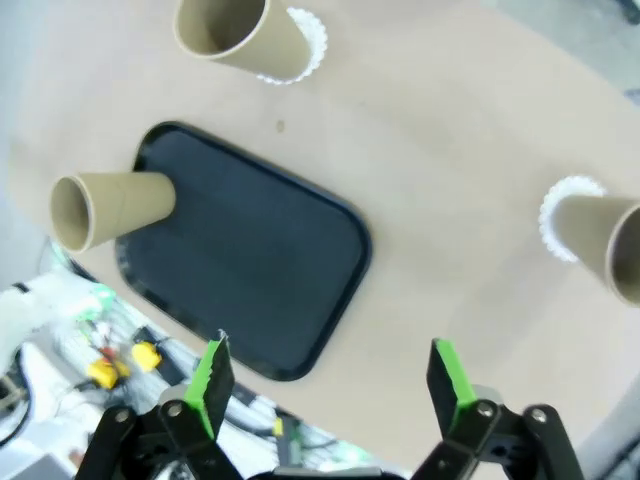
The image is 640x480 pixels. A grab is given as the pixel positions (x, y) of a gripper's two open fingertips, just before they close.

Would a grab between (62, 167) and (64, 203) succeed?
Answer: No

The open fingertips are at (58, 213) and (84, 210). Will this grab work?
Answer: Yes

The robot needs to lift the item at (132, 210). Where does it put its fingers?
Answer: [[99, 165], [109, 248]]

